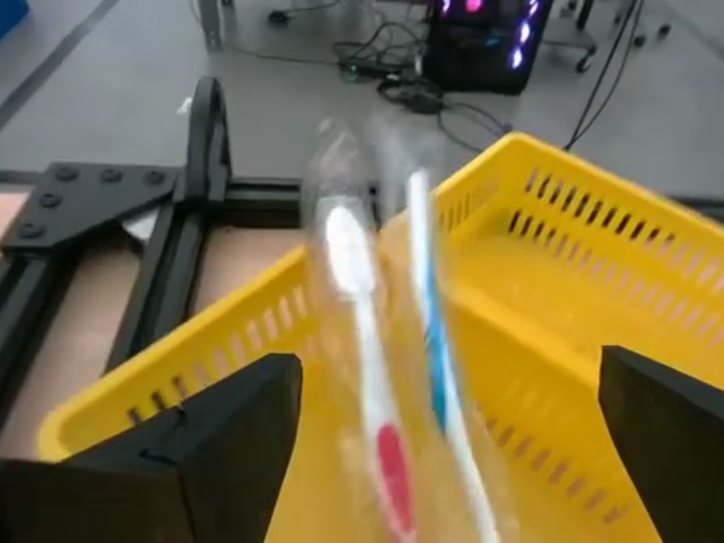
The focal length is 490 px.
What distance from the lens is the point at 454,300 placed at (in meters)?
0.16

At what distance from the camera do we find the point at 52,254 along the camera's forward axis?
0.22 m

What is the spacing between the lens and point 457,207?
0.700 ft

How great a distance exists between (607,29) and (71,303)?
3.54 m

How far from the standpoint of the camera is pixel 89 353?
0.679ft

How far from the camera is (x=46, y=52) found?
2.23 metres

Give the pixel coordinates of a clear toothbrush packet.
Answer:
(376,347)

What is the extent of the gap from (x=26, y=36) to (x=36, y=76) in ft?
1.24

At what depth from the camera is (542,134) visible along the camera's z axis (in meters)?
2.06

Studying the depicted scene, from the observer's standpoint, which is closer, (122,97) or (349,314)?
(349,314)

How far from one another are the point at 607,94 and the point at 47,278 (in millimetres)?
2727

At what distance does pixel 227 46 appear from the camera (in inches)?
95.52

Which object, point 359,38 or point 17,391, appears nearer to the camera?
point 17,391

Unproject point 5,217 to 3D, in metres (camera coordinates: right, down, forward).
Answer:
(-0.177, -0.027, 0.257)

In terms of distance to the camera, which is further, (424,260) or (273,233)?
(273,233)

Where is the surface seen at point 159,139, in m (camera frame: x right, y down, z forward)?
(-0.733, -0.481, 1.846)

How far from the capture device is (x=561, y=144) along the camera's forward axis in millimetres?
2020

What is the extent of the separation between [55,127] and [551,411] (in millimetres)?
2134
